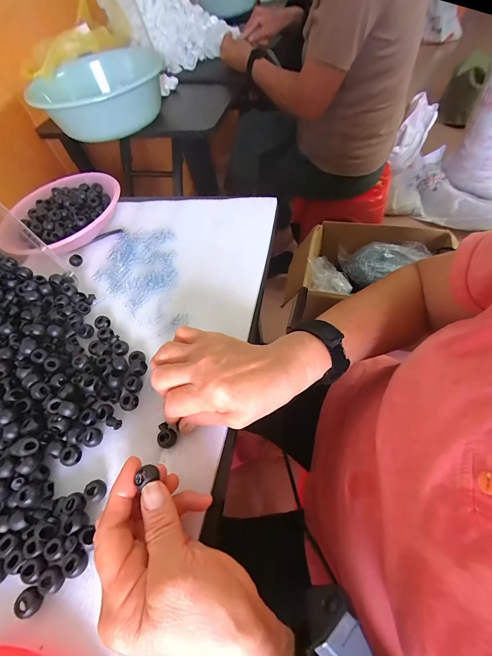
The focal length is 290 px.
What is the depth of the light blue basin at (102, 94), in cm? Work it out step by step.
Opposite edges: (24, 100), (163, 65)
True span ≈ 32.1 cm
Apparent span = √((163 - 24)² + (100 - 65)²) = 143 px
Distance = focal length × true span / apparent span = 290 × 32.1 / 143 = 65.1 cm
